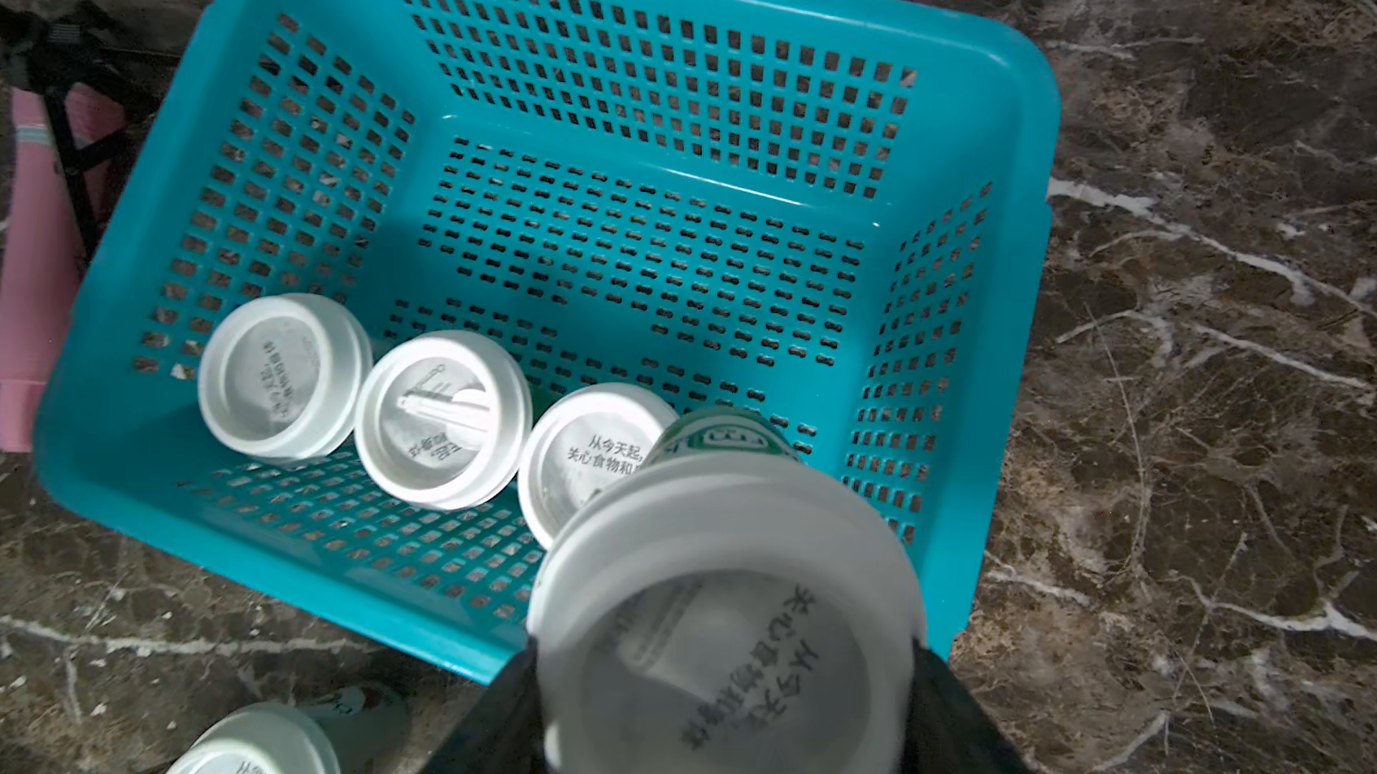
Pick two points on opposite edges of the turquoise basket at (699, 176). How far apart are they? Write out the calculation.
Actual size ≈ 35.8 cm
Edges: (111, 223), (1012, 407)
Apparent size = sqrt((1012 - 111)^2 + (407 - 223)^2) = 920 px
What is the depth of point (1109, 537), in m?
0.270
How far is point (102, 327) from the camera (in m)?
0.219
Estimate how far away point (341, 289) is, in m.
0.303
